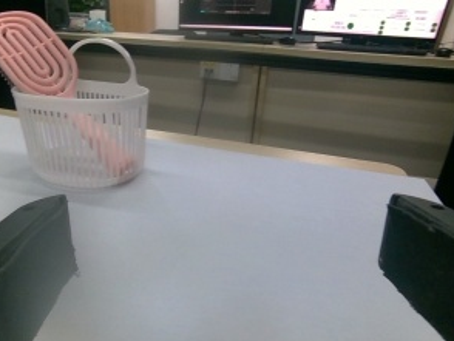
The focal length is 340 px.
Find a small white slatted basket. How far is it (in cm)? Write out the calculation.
Position in the image: (81, 139)
Endpoints: (21, 131), (147, 100)
Size in pixels = sqrt((147 - 21)**2 + (131 - 100)**2) = 130 px
True size ~ 13.1 cm
Distance from the camera = focal length * true size / size in pixels = 340 * 13.1 / 130 = 34.3 cm
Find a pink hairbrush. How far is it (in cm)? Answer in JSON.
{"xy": [27, 50], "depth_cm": 35.7}
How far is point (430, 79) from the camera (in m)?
1.186
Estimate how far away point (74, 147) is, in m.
0.322
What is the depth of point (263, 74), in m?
1.449
